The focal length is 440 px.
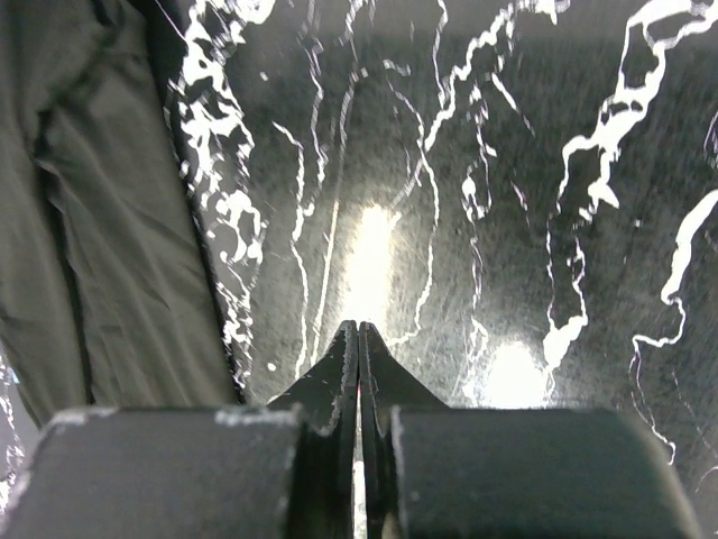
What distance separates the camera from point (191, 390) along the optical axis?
0.302 m

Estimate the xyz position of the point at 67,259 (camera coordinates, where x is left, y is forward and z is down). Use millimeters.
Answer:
(222, 327, -11)

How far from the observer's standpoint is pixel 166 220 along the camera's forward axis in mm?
276

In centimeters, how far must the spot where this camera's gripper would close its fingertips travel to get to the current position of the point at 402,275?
8.7

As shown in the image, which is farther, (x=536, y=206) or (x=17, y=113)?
(x=17, y=113)

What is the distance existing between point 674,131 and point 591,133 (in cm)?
3.0

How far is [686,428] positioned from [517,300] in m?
0.091

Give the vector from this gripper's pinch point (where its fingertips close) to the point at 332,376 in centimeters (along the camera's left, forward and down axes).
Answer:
(0.5, -5.4, 0.3)

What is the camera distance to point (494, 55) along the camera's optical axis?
193 mm

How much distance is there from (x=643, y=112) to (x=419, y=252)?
0.112m

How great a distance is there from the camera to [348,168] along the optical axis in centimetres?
23.1

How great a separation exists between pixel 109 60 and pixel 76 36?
0.020m

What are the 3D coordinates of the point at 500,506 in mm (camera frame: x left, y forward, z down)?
(-9, 30, 16)

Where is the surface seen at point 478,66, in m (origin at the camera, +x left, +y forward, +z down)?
(-0.052, 0.196, -0.093)

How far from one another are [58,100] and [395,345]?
0.269 metres

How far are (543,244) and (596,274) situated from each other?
0.026 m

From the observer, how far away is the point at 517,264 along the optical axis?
208 millimetres

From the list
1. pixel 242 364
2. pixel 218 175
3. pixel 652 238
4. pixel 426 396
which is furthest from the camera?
pixel 242 364

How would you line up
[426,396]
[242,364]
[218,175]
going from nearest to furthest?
[426,396], [218,175], [242,364]

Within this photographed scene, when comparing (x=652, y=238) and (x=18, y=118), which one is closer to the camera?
(x=652, y=238)

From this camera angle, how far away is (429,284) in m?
0.227

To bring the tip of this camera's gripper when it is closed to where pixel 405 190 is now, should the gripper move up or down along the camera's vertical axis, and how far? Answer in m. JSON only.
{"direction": "up", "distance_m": 0.062}

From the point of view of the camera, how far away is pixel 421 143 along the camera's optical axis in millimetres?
213

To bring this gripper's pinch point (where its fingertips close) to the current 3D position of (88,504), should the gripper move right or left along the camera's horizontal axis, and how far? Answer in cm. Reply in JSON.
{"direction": "left", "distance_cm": 1.7}

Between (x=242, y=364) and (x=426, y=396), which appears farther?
(x=242, y=364)

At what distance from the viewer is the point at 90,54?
0.263m

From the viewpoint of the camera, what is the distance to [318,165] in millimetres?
237
